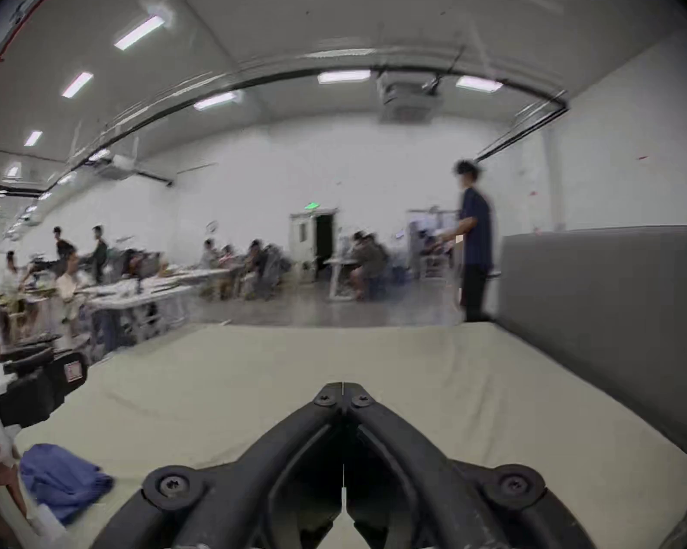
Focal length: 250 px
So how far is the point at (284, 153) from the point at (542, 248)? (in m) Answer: Just about 7.647 meters.
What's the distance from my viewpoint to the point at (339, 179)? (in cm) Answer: It's 698.1 centimeters away.
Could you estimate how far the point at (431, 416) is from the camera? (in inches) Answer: Roughly 22.0 inches from the viewpoint.
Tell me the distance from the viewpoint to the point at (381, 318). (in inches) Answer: Estimated at 137.9 inches.
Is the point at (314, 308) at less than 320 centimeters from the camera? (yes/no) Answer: no
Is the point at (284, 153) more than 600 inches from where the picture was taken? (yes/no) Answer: no
